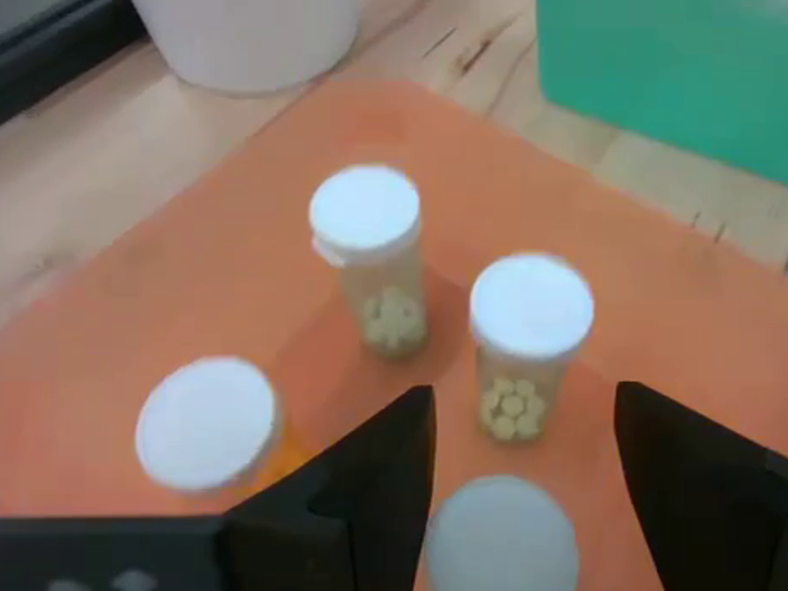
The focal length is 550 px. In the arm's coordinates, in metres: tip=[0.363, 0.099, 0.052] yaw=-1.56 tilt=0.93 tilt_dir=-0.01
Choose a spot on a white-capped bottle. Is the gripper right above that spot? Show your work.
White-capped bottle: pixel (501, 544)
Going straight down, the gripper lands at: (502, 491)
Gap right in the image ≈ -0.005 m
Gap up in the image ≈ -0.026 m
Image right, in the arm's axes = (cos(yaw), sin(yaw)) = (cos(-1.56), sin(-1.56)) = (0.011, -1.000)
Image up, in the arm's axes = (-sin(yaw), cos(yaw)) = (1.000, 0.011)
Move = gap right * image right + gap up * image up = -0.005 * (0.011, -1.000) + (-0.026) * (1.000, 0.011) = (-0.026, 0.005) m
Target = tip + move = (0.363, 0.099) + (-0.026, 0.005) = (0.337, 0.104) m
Length of the move = sqrt((-0.026)^2 + 0.005^2) = 0.026 m
Lined up (within 0.02 m)? 0.026 >= 0.02, so no
